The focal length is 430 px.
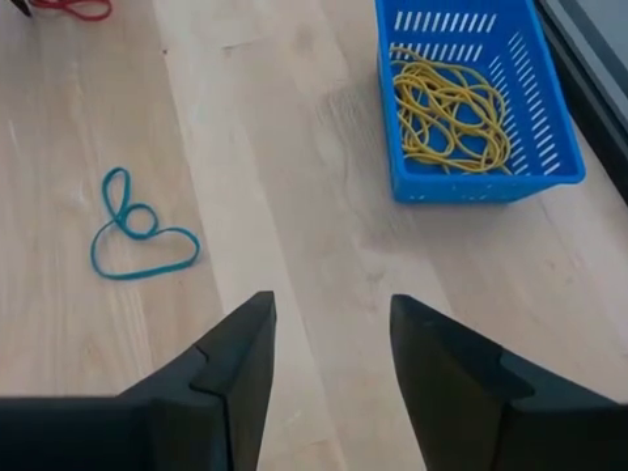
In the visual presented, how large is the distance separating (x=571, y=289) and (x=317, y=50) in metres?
0.261

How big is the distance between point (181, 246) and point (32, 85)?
18.0 centimetres

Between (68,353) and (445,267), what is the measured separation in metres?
0.243

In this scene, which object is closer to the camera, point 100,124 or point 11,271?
point 11,271

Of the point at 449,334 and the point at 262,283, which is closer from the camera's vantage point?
the point at 449,334

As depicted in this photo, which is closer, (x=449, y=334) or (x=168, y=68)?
(x=449, y=334)

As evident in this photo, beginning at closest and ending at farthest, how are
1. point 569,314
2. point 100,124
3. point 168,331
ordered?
point 168,331, point 569,314, point 100,124

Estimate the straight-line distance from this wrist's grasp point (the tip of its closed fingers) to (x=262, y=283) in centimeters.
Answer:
16.8

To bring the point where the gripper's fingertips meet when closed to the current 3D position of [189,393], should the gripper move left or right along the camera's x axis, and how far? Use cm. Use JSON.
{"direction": "left", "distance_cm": 2.3}

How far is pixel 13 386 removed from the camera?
0.235 m

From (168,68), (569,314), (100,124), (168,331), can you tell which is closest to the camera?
(168,331)

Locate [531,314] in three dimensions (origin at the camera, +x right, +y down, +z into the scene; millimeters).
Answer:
(141, 51, 281)

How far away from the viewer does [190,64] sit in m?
0.333

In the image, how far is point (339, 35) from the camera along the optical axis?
0.358 m

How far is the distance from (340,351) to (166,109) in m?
0.217

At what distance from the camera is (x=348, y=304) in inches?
10.72

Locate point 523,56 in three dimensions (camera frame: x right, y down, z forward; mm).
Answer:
(150, -128, 309)

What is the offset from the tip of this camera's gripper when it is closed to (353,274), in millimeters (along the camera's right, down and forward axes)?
(20, 6, 170)

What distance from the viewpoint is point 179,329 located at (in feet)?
0.841

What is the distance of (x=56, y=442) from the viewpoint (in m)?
0.034

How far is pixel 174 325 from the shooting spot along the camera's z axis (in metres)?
0.257

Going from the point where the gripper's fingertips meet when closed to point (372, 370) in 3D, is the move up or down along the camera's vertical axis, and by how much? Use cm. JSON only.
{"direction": "down", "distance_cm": 6.3}

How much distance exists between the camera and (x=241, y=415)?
2.59 inches

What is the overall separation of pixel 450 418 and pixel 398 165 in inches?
7.58

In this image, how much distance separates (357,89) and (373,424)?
0.243 m

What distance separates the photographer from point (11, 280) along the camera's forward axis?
257mm

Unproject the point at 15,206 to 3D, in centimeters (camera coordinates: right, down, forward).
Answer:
(-20.2, -2.0, 27.6)
